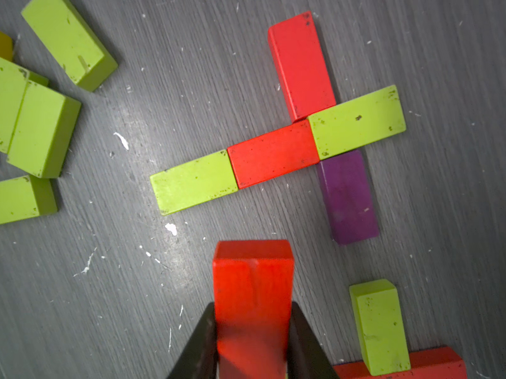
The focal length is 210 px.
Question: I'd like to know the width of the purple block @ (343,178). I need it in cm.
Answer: Approx. 3.1 cm.

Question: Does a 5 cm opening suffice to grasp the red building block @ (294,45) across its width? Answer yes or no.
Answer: Yes.

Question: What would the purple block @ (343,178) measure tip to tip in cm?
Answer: Approx. 5.8 cm.

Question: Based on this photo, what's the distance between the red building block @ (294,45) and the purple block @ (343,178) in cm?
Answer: Approx. 9.0 cm.

